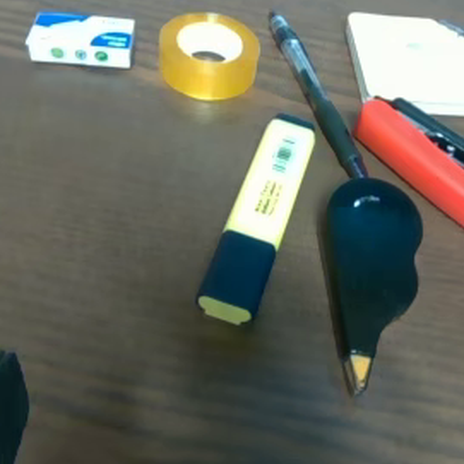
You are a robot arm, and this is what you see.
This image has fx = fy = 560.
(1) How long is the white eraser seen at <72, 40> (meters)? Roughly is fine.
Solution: 0.05 m
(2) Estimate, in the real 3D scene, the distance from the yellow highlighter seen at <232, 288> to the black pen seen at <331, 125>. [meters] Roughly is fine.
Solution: 0.12 m
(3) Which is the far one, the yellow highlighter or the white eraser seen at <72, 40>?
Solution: The white eraser
